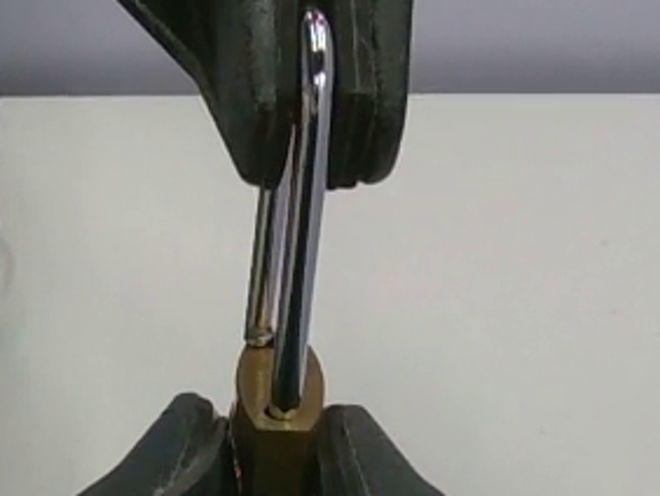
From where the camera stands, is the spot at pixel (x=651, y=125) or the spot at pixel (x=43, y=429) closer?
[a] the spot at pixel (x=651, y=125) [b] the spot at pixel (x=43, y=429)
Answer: b
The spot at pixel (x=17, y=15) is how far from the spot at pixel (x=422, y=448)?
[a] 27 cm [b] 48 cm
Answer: b
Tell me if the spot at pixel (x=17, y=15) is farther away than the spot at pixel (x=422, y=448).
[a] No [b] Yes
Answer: b
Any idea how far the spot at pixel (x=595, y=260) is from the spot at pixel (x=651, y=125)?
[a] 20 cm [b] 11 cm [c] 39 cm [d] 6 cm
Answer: a
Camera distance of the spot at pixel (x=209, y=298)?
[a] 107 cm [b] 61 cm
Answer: b
